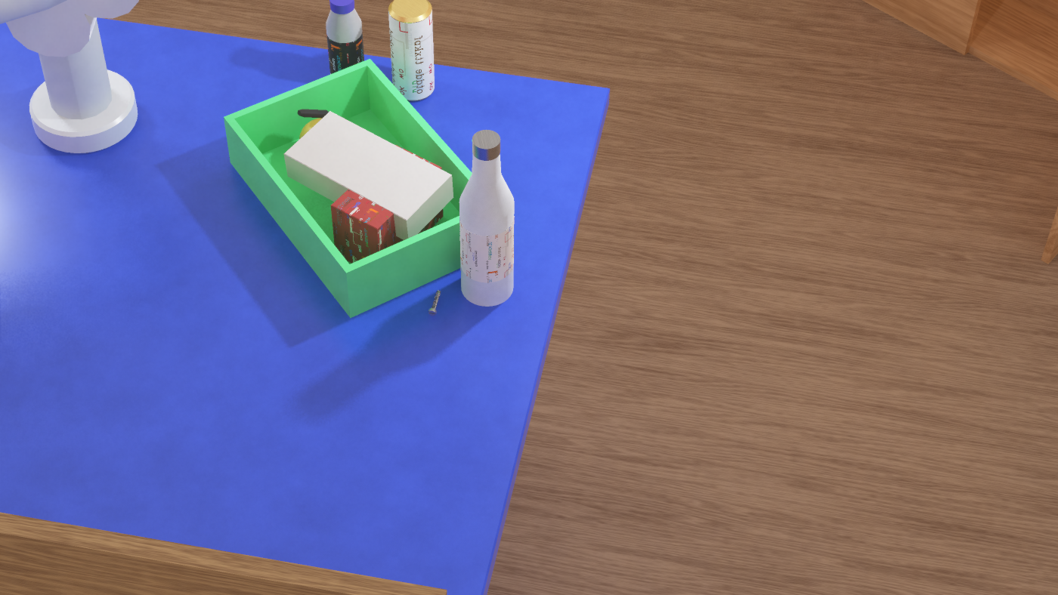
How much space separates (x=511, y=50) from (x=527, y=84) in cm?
107.1

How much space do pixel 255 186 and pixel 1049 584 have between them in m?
1.277

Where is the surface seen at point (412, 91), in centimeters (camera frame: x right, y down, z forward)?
(-14.6, -25.8, 231.4)

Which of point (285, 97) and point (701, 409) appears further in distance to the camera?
point (701, 409)

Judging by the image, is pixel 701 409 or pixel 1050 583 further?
pixel 701 409

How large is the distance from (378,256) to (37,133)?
20.19 inches

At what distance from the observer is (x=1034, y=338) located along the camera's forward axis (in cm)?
295.0

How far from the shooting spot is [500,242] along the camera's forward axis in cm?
202.6

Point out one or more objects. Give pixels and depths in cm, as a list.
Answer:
- can [412,47]: 226.2 cm

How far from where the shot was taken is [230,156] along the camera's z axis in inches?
88.26

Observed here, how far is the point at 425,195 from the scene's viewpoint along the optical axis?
2.092 metres

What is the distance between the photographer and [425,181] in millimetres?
2106

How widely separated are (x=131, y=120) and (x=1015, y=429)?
4.646 ft

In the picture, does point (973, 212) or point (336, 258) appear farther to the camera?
point (973, 212)

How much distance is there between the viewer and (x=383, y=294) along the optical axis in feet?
6.855

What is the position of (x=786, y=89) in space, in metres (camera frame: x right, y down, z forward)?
(0.467, -0.378, 3.346)

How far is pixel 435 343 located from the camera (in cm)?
206.1

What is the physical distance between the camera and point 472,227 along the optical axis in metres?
2.009
